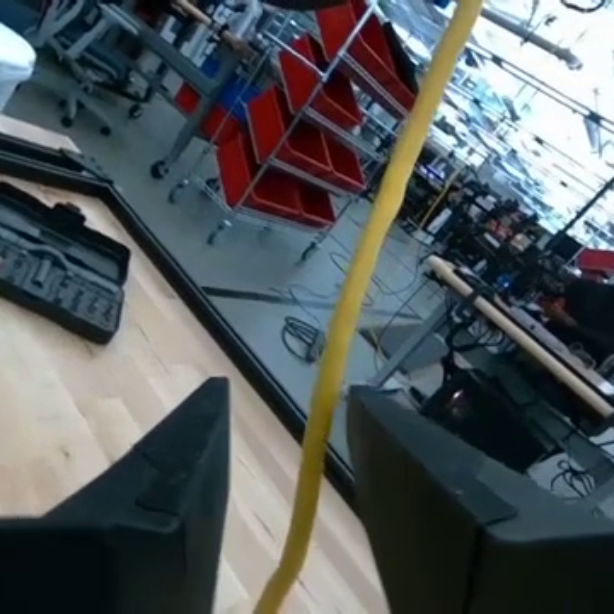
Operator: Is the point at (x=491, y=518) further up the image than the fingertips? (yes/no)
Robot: No.
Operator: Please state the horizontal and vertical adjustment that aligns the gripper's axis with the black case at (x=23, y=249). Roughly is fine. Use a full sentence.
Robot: It's 21 cm left and 7 cm down in the gripper's frame.
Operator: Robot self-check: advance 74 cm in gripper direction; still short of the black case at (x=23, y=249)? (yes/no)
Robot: no
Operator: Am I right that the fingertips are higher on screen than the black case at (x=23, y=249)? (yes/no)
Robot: No.
